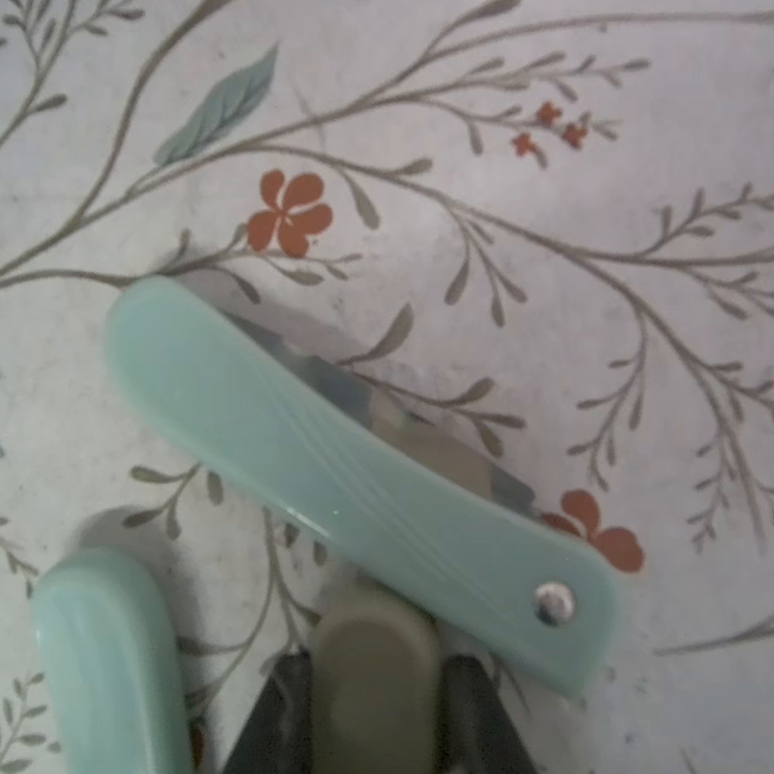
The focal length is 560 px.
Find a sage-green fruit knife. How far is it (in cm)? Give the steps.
Location: (310, 438)
Opposite edges: (321, 540), (406, 411)
Size in pixels = sqrt((406 - 321)^2 + (540 - 411)^2) = 154 px
Actual size ≈ 2.6 cm
Distance from the camera = focal length * actual size / size in pixels = 560 * 2.6 / 154 = 9.5 cm
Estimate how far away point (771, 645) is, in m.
0.095
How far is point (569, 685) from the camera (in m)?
0.092
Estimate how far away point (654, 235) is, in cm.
9.8
